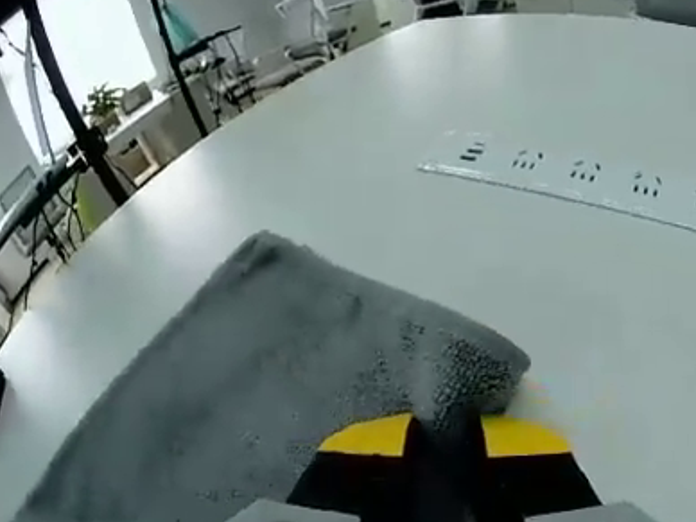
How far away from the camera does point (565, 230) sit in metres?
0.18

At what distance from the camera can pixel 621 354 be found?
0.12 m

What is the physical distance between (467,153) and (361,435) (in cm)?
22.7

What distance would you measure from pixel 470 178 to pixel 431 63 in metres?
0.32

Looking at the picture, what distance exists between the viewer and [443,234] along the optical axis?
21.0 centimetres

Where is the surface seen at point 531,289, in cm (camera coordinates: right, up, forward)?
(8.5, -1.4, 16.1)

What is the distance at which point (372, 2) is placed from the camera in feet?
10.59

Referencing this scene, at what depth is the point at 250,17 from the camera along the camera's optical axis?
12.493 ft

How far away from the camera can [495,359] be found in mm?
113

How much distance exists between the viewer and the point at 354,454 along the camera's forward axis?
8.7cm

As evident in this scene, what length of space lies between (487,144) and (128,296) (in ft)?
1.10

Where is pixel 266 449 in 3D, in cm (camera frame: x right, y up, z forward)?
(-3.5, -7.3, 13.4)

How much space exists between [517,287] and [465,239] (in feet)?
0.15

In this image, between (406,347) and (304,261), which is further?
(304,261)

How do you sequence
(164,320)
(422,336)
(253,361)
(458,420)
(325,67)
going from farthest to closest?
(325,67) → (164,320) → (253,361) → (422,336) → (458,420)

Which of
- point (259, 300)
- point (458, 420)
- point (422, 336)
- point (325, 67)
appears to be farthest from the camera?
point (325, 67)

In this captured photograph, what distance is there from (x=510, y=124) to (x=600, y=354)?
0.715ft

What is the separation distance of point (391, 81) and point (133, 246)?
377 millimetres

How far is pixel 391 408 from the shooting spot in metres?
0.12

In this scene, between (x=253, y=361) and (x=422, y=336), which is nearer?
(x=422, y=336)

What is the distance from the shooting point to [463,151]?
0.27 meters

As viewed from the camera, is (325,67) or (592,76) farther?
(325,67)

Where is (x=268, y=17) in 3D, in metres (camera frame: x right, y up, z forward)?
(-1.159, 2.946, 3.928)
